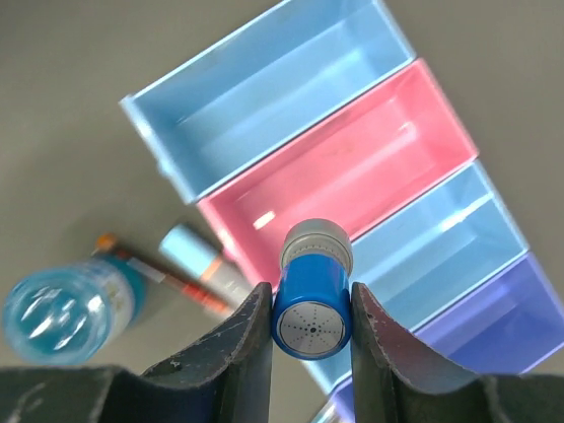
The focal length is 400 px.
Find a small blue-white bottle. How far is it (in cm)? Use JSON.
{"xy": [312, 297], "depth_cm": 12.6}
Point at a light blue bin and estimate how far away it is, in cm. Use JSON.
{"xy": [264, 103], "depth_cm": 31.3}
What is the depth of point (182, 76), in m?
0.248
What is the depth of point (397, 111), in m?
0.321
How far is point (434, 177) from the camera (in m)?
0.273
